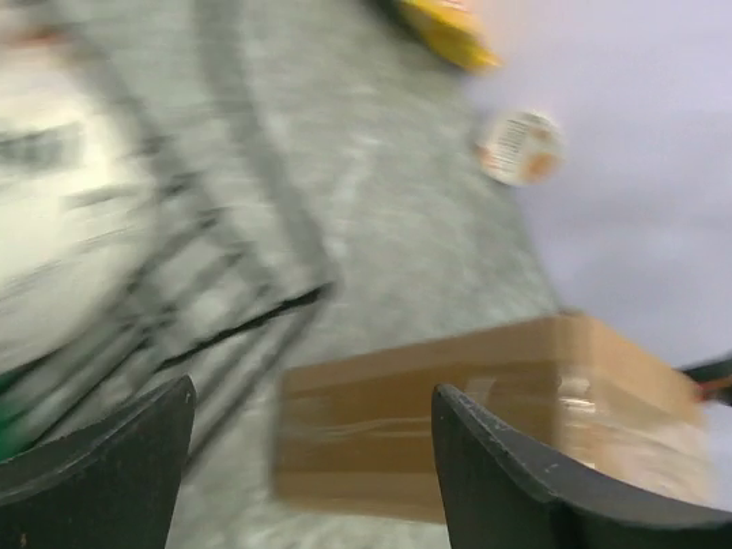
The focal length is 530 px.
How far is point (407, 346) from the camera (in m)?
0.300
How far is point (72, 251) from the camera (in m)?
0.124
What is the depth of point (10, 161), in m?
0.119
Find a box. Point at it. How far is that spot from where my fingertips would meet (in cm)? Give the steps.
Where the fingertips would meet: at (310, 393), depth ≈ 14.9 cm
Box: at (561, 378), depth ≈ 22.7 cm
Ahead = object depth − fingertip depth = 22.7 − 14.9 = 7.8 cm
Right of the fingertips ≈ 10.4 cm
Down from the fingertips ≈ 0.3 cm
Straight-line distance = √(ahead² + right² + down²) = √(7.8² + 10.4² + 0.3²) = 13.0 cm
